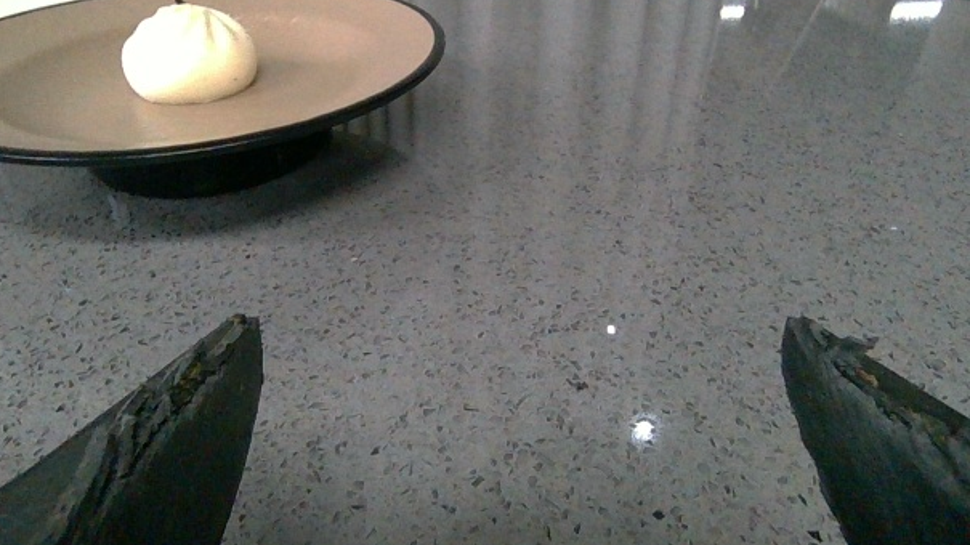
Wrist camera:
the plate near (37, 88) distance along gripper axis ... 19.7 centimetres.
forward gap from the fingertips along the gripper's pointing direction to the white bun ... 18.8 centimetres.
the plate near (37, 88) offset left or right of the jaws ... 20.1 centimetres to the left.
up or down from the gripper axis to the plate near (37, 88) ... Down.
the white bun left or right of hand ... Left.
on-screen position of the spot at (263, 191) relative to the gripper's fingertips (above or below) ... Above.
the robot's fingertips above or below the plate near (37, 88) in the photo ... Below.
